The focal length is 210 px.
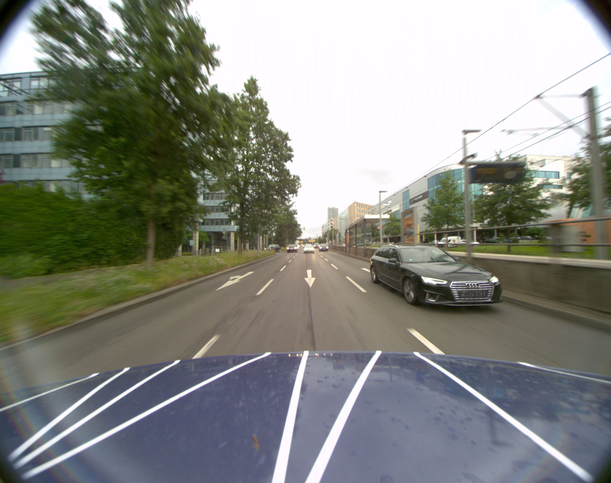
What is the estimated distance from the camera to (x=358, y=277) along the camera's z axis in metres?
10.2

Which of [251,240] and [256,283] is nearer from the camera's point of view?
[256,283]

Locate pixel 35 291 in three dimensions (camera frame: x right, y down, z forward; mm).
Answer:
(-7909, 1377, 6268)

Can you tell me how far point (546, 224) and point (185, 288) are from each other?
3320 inches

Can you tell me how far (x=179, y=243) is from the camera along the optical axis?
68.9 ft

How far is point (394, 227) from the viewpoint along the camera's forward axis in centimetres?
5955

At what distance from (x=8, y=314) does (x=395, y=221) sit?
227 ft

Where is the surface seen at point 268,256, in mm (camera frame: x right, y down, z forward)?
(-4663, 1604, 26483)

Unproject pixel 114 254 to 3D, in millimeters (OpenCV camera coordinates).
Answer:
(-12216, 669, 13624)

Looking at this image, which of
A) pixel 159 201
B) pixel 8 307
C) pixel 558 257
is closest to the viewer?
pixel 558 257

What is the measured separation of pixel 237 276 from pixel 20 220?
414 inches

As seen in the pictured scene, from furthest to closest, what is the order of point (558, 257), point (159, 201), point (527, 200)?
point (527, 200) → point (159, 201) → point (558, 257)

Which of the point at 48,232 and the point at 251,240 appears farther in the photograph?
the point at 251,240

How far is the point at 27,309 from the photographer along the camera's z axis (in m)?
4.88

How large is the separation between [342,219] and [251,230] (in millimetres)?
17783

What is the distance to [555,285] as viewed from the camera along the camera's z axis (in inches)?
182

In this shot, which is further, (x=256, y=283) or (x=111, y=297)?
(x=256, y=283)

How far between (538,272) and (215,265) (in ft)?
41.1

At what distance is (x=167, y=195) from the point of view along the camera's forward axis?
7635 mm

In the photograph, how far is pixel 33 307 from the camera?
517 centimetres

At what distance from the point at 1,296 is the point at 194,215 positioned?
217 inches

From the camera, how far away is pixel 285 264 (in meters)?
17.1

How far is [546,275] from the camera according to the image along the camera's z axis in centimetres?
479
